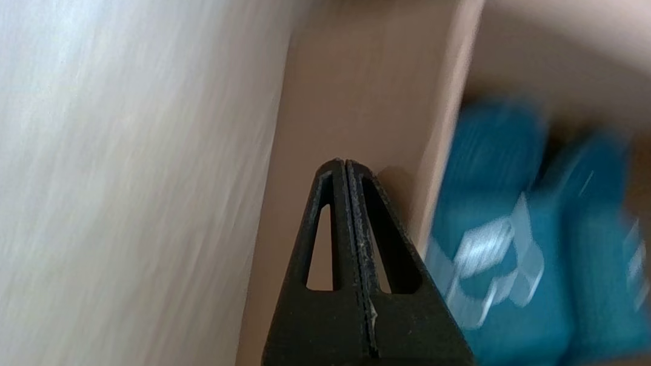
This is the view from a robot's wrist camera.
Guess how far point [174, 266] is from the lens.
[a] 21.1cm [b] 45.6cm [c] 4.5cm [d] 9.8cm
a
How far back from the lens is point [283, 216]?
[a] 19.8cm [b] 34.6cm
a
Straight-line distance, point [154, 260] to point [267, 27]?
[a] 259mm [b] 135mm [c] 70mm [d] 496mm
b
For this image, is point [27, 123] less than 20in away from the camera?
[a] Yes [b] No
a
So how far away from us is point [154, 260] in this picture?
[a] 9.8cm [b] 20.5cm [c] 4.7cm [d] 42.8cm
b
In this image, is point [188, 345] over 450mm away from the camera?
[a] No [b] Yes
a
